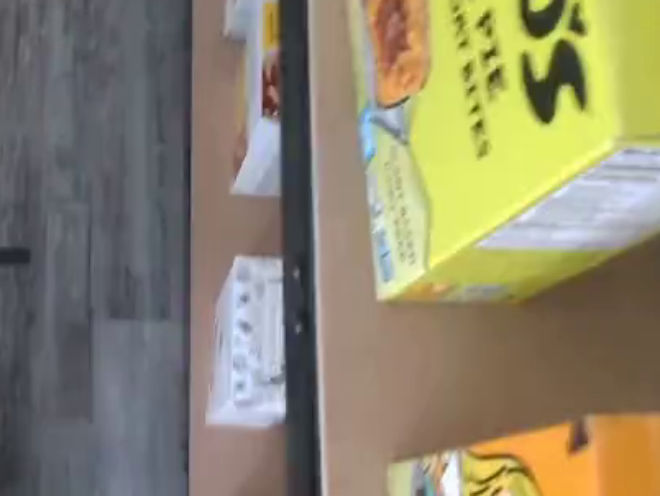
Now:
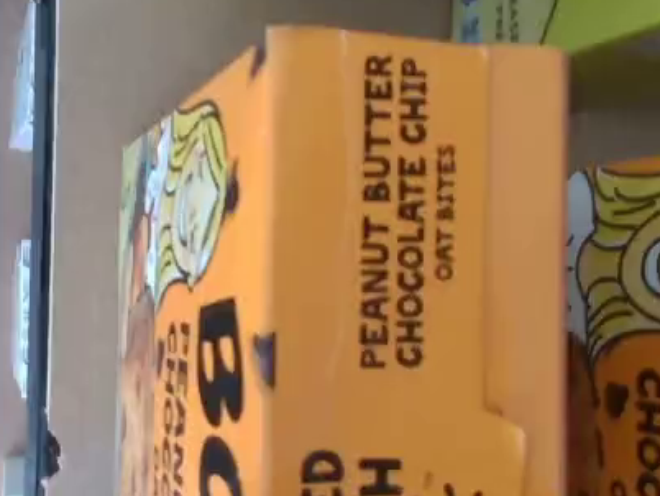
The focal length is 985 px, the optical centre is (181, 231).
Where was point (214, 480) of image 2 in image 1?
out of view
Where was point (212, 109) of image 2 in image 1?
[517, 465]
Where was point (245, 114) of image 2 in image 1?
[566, 484]
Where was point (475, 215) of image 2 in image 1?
out of view
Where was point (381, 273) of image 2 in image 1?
out of view
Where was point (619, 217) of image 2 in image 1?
out of view
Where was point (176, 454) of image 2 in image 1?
out of view
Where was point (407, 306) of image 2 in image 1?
out of view
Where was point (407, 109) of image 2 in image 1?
out of view
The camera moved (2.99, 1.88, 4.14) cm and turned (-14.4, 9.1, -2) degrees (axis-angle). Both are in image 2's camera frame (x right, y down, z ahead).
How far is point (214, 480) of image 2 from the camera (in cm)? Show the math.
Match in image 1: out of view, so can't triangulate
Depth by eye: about 16.3 cm
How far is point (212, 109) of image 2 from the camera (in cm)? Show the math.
Match in image 1: (517, 465)
Lens distortion: small
With the camera's turn undone = (517, 465) rotated by (14.4, -9.1, 2) degrees = (339, 217)
Shift in x = 339 - 212 = 127 px
Pixels from centre = 339 - 181 = 158 px
Depth = (focal length * move right - pixels from centre * move ahead) / shift = (985 * 2.99 - 158 * 4.14) / 127 = (2945.15 - 654.12) / 127 = 2291.03 / 127 = 18.0 cm
